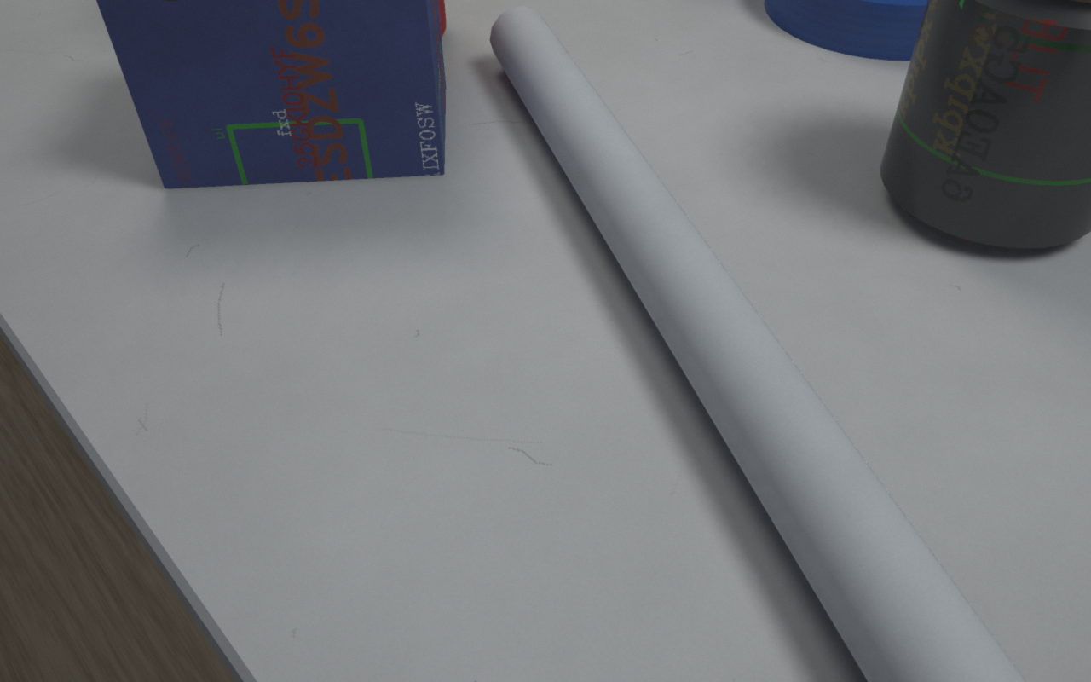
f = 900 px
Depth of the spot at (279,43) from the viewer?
about 28.5 cm
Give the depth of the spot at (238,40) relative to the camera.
about 28.3 cm
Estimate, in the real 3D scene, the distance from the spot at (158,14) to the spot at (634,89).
about 18.1 cm
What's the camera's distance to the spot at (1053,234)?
about 27.6 cm
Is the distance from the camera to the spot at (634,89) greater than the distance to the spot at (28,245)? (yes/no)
yes
